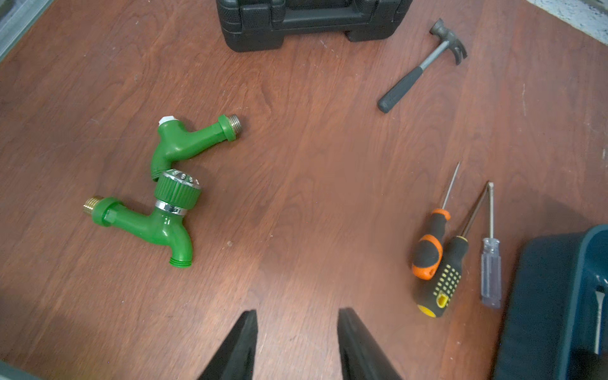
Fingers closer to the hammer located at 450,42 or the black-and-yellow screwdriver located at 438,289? the black-and-yellow screwdriver
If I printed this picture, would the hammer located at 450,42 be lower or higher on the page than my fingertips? higher
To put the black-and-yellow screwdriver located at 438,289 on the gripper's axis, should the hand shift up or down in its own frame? down
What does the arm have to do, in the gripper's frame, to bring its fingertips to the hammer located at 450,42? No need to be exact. right 22 cm, then up 13 cm, then forward 31 cm
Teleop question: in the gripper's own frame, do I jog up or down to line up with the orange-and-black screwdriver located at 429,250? down
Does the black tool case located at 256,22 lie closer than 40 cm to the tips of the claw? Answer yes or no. yes
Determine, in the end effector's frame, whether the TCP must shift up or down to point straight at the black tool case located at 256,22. up
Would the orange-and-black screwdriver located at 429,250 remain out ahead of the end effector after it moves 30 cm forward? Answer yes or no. no
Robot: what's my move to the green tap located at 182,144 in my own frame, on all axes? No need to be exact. left 13 cm, then up 3 cm, then forward 16 cm
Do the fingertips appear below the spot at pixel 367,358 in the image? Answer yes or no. no
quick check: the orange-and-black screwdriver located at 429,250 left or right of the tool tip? right
